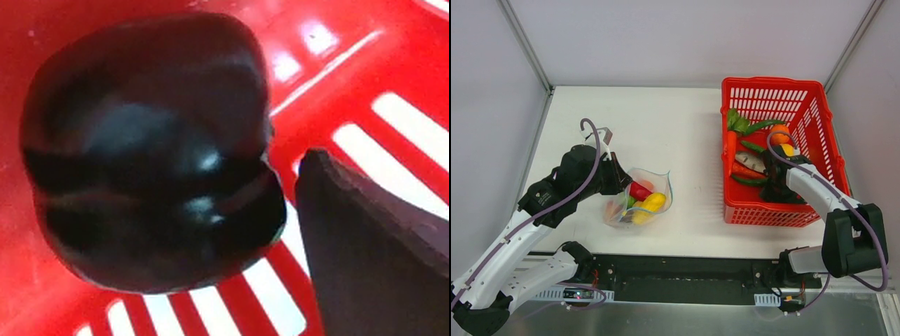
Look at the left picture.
Hey, how wide's the dark purple ball at (153,149)? Answer in a sentence. I'd estimate 5.3 centimeters.
